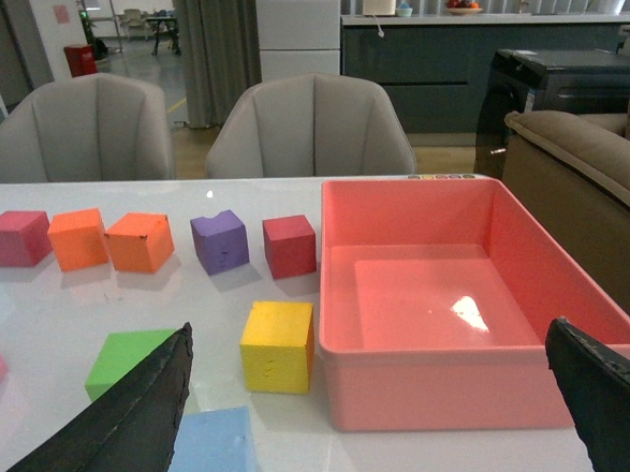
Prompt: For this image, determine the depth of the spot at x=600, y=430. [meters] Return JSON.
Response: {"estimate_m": 0.082}

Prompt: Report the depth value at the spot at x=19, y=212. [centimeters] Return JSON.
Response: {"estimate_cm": 63.1}

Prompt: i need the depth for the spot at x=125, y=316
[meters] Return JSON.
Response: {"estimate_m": 0.512}

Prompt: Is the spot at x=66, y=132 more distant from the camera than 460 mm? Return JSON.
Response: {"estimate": true}

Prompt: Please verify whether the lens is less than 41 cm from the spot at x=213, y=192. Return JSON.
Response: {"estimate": false}

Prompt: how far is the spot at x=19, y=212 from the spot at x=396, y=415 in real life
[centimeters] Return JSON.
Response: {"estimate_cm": 60.6}

